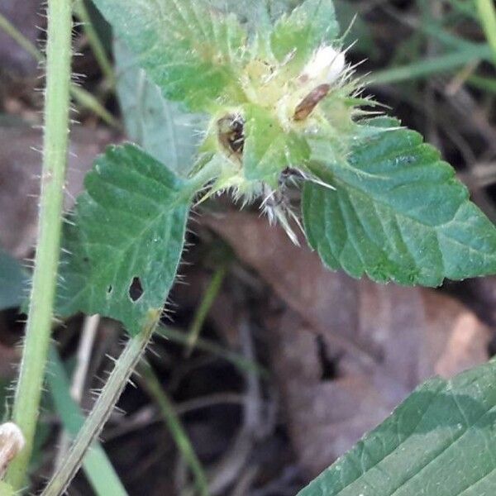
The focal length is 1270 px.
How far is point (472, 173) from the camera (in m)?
0.311
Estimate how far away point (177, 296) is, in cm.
30.3
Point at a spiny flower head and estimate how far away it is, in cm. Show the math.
Location: (283, 126)
Edges: (205, 197), (342, 50)
Size in the image = √((342 − 205)² + (197 − 50)²) = 201 px
Actual size ≈ 2.9 cm
Distance = focal length × actual size / size in the image = 1270 × 2.9 / 201 = 18.3 cm
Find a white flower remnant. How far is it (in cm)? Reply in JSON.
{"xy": [325, 65], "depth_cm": 18.1}
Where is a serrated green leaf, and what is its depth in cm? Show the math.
Location: (123, 239)
Edges: (105, 315), (145, 153)
Size in the image = √((145 − 105)² + (315 − 153)²) = 167 px
Actual size ≈ 2.8 cm
Distance = focal length × actual size / size in the image = 1270 × 2.8 / 167 = 21.3 cm
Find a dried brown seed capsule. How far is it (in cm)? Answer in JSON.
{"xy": [231, 133], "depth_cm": 18.8}
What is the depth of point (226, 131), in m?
0.188
